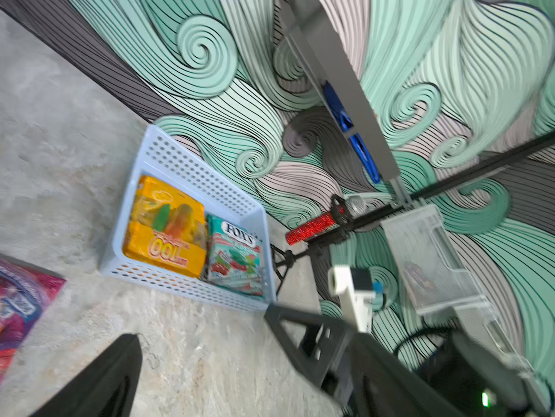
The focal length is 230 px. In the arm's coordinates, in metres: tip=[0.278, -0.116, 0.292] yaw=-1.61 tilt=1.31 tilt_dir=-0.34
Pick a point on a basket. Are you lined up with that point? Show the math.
Basket: at (166, 161)
Spot straight below the gripper: (41, 395)
Offset right in the image ≈ 0.037 m
Offset up in the image ≈ 0.367 m
Image right, in the arm's axes = (cos(yaw), sin(yaw)) = (cos(-1.61), sin(-1.61)) = (-0.039, -0.999)
Image up, in the arm's axes = (-sin(yaw), cos(yaw)) = (0.999, -0.039)
Move = offset right · image right + offset up · image up = 0.037 · (-0.039, -0.999) + 0.367 · (0.999, -0.039) = (0.365, -0.051) m
Goal = tip + move = (0.278, -0.116) + (0.365, -0.051) = (0.643, -0.167) m
Length of the move = √(0.365² + (-0.051)²) = 0.369 m
Lined up (within 0.02 m)? 0.369 ≥ 0.02, so no
